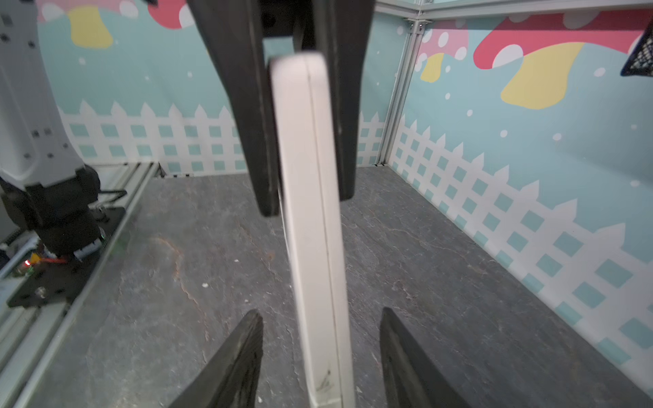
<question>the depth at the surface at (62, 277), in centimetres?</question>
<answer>Looks like 32.9 cm.</answer>
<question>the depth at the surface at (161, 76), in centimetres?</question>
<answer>Looks like 54.8 cm.</answer>
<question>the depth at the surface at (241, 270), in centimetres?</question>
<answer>Looks like 38.5 cm.</answer>
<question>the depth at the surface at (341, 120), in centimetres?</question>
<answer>Looks like 6.3 cm.</answer>
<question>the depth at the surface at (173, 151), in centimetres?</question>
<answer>Looks like 63.9 cm.</answer>
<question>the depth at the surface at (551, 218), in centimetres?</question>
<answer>Looks like 41.8 cm.</answer>
